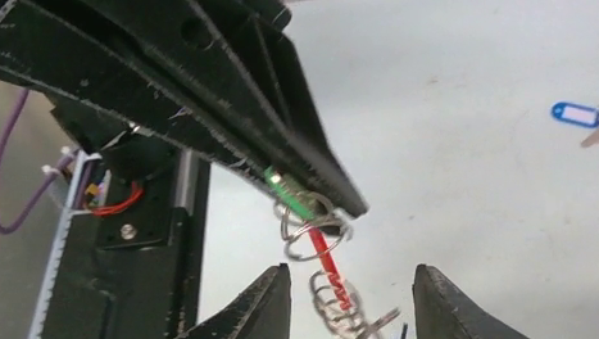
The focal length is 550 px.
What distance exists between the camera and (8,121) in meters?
0.529

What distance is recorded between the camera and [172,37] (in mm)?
160

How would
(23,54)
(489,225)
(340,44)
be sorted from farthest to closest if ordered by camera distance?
(340,44) > (489,225) > (23,54)

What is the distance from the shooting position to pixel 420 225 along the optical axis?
0.484 meters

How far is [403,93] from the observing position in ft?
1.916

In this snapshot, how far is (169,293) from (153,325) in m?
0.031

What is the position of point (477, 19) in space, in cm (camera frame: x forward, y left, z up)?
(62.7, -20.5, 17.0)

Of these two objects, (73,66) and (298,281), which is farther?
(298,281)

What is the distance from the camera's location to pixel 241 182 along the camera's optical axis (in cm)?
55.8

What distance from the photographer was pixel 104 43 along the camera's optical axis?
15.9cm

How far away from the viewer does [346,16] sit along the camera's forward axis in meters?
0.677

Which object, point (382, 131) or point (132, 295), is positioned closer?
point (132, 295)

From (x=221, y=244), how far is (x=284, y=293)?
0.404m

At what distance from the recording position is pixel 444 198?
1.628 ft

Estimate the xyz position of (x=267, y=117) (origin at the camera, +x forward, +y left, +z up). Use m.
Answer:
(0.173, 0.009, 0.016)

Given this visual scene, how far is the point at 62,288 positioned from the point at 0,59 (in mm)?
418

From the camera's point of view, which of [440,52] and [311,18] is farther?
[311,18]

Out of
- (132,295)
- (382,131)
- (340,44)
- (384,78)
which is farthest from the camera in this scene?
(340,44)

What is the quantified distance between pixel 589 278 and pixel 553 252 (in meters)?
0.035

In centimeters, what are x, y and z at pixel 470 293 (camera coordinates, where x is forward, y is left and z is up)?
(43.7, -14.1, -10.2)

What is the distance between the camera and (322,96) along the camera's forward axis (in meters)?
0.605

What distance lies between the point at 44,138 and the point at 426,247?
0.447 metres

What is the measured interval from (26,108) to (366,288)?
0.473 metres
